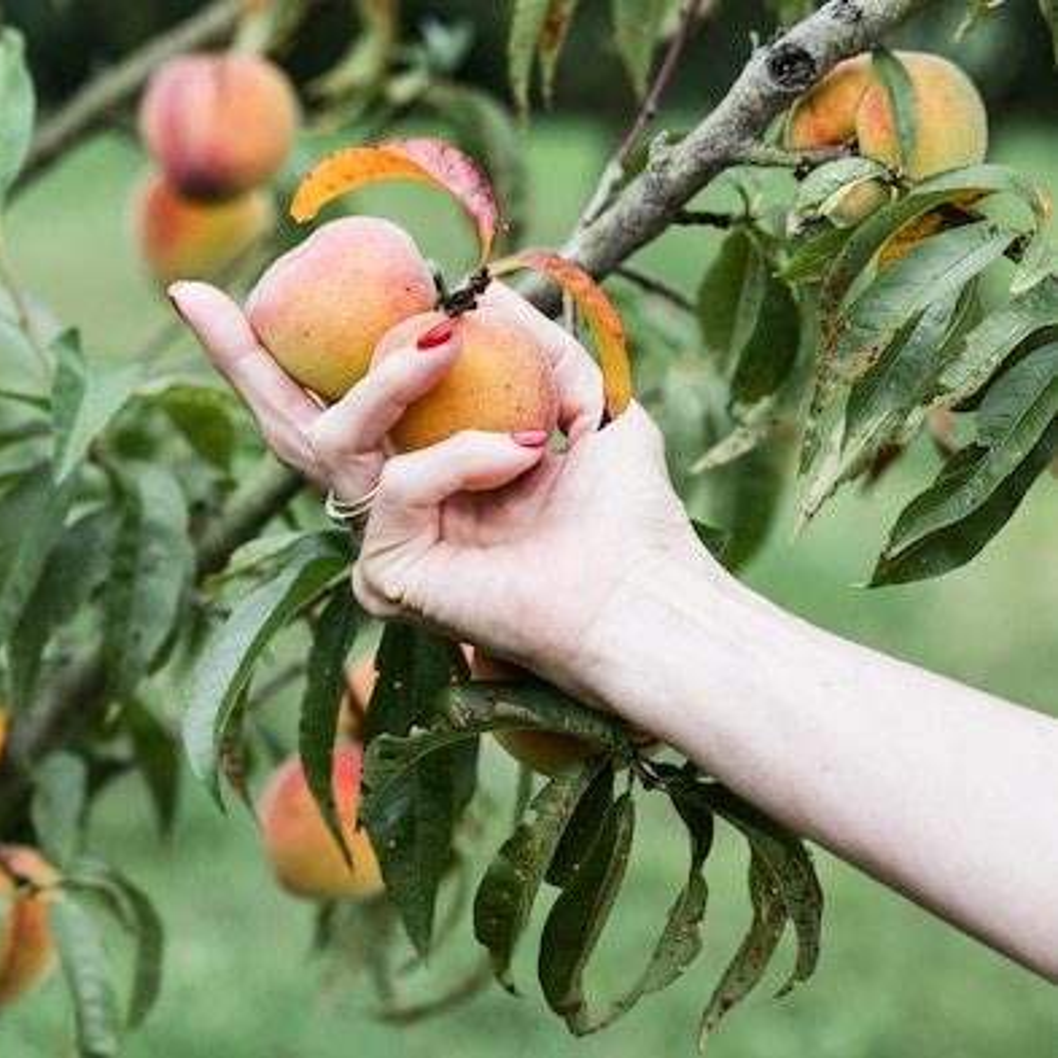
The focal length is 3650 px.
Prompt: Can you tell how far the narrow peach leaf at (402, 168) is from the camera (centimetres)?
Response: 116.8

